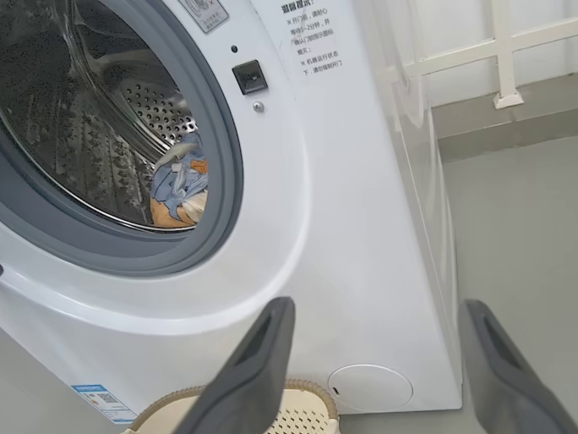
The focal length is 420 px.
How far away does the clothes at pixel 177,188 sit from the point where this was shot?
roughly 0.552 metres
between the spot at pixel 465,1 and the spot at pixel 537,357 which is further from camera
the spot at pixel 465,1
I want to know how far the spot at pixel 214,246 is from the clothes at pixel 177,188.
roughly 0.145 metres
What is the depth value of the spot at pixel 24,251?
roughly 0.512 metres
